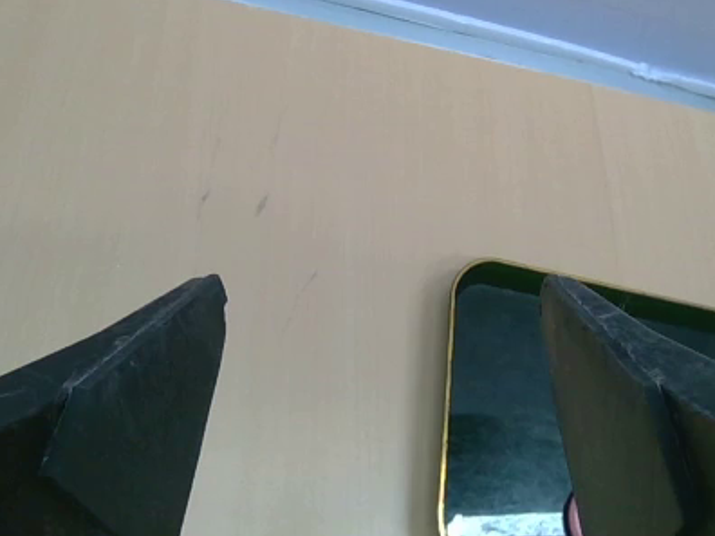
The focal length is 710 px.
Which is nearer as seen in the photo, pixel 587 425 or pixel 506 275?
pixel 587 425

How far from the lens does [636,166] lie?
0.521 m

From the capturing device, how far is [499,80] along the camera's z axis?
51.9 cm

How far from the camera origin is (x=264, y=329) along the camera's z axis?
0.401m

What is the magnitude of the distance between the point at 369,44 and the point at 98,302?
0.257m

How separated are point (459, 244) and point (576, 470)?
0.331 meters

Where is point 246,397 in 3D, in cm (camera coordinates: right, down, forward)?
(-5.8, 6.8, 38.4)

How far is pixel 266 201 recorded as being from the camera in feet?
1.416

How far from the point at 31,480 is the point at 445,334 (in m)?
0.357

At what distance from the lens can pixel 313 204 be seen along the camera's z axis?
43.8 centimetres

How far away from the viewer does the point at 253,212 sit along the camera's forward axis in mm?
426

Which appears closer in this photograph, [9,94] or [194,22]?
[9,94]

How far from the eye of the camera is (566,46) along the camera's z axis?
560 millimetres

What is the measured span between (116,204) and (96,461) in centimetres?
33.4

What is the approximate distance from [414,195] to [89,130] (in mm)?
201

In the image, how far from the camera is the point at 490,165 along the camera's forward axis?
19.11 inches

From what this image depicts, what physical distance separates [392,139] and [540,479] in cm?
23.2

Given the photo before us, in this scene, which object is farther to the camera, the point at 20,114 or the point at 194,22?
the point at 194,22

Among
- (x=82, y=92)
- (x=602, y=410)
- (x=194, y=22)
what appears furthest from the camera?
(x=194, y=22)

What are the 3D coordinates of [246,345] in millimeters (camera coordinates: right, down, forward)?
(-60, 41, 394)

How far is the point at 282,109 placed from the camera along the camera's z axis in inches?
18.13

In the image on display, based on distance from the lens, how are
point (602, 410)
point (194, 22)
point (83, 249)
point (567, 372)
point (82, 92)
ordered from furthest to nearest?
point (194, 22)
point (82, 92)
point (83, 249)
point (567, 372)
point (602, 410)

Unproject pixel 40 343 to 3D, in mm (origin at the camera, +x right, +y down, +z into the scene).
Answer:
(-158, 37, 369)
